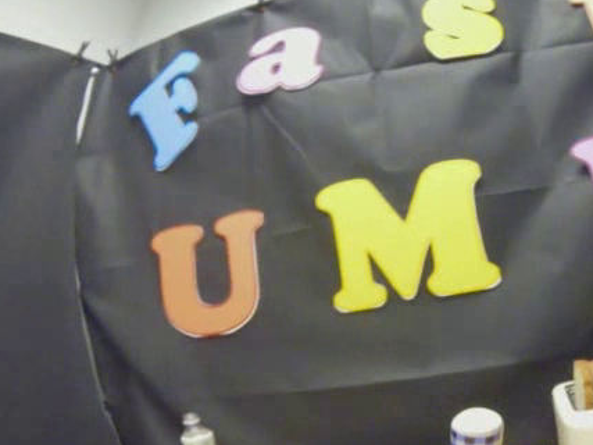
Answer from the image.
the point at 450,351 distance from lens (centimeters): 79
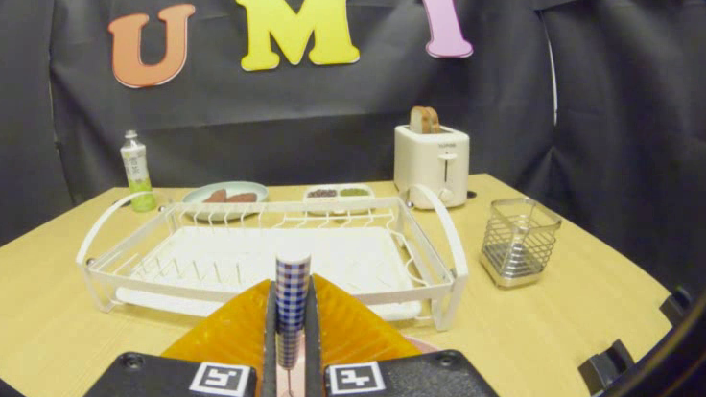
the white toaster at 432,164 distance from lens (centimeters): 58
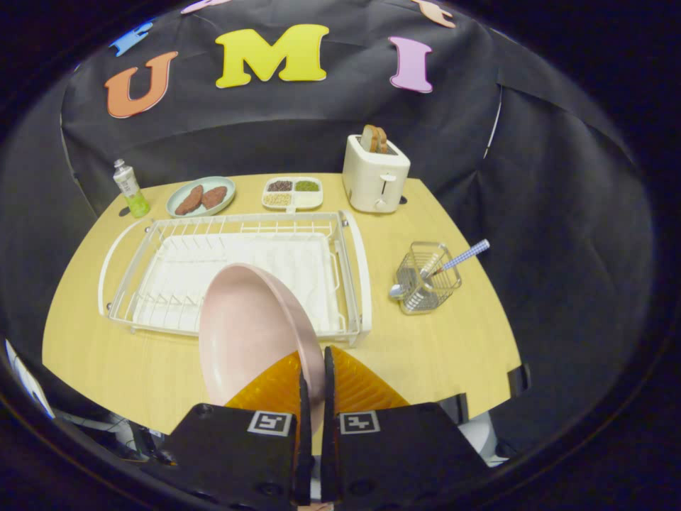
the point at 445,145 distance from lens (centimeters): 74
